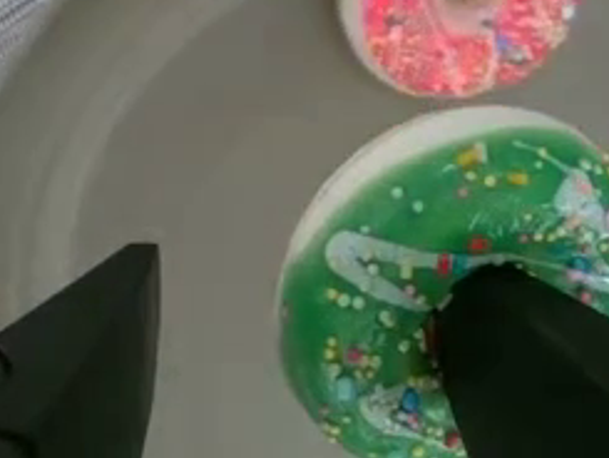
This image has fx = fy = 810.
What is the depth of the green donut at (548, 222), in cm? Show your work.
Actual span: about 5.1 cm
Edge pixels: (300, 402), (601, 149)
Span in pixels = sqrt((601 - 300)^2 + (402 - 149)^2) = 393 px
Distance = focal length * actual span / span in pixels = 810 * 5.1 / 393 = 10.5 cm
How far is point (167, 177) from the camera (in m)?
0.169
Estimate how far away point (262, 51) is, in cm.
16.8
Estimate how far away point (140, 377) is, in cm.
9.0
